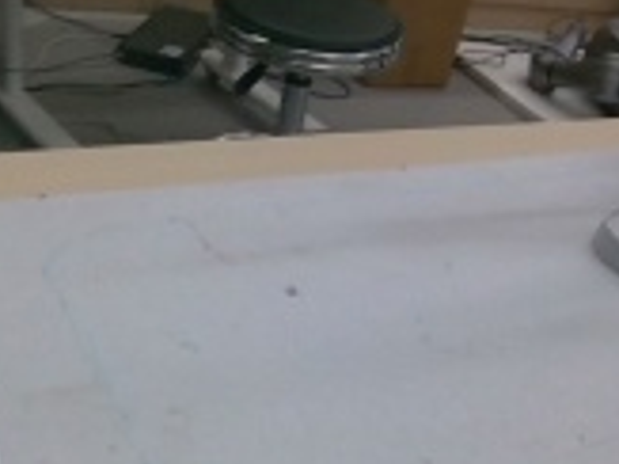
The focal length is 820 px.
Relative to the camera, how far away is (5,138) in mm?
1725

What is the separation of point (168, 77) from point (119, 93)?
0.606ft

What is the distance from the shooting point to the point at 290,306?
33.1 centimetres

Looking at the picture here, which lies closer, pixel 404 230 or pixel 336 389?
pixel 336 389

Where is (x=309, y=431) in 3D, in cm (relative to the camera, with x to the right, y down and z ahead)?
(0.0, 6.7, 27.2)

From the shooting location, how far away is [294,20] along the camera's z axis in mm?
1332

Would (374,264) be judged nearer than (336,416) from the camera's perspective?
No

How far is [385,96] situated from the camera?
238.9 centimetres

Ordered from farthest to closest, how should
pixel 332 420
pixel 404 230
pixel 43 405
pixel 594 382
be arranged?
pixel 404 230, pixel 594 382, pixel 332 420, pixel 43 405

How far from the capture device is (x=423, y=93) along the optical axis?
2471 millimetres

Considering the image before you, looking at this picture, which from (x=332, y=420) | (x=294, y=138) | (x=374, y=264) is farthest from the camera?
(x=294, y=138)

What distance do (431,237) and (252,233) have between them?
0.089m

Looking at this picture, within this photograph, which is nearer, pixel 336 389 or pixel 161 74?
pixel 336 389

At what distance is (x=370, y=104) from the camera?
230.5 cm

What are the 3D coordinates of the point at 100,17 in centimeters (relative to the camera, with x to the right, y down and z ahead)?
(-63.1, -64.5, 251.7)

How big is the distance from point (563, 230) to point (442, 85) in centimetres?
216.7

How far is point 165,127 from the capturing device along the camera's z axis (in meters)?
1.928

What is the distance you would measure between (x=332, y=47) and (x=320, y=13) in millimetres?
140

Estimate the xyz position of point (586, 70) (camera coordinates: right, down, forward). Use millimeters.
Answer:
(800, -464, 2422)

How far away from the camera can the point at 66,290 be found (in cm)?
31.1

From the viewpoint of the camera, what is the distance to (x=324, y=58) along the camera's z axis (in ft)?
4.202

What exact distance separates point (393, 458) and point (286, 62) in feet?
3.486

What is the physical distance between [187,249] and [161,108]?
5.668ft
